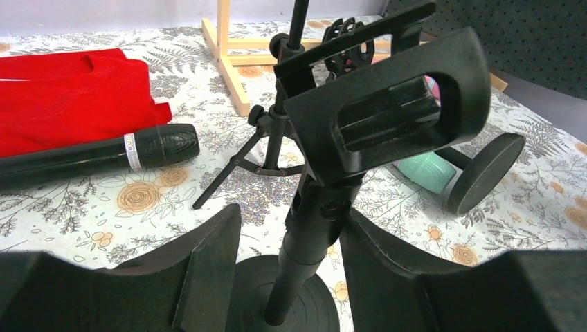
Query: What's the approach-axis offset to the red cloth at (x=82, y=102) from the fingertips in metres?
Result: roughly 0.191 m
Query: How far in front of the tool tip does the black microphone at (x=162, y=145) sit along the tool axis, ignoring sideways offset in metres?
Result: roughly 0.131 m
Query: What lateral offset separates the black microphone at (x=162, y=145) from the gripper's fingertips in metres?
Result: left by 0.134 m
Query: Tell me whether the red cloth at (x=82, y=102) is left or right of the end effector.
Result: left
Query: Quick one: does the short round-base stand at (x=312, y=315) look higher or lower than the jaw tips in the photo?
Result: lower
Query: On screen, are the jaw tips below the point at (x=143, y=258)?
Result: no
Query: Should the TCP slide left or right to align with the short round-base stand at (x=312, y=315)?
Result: right
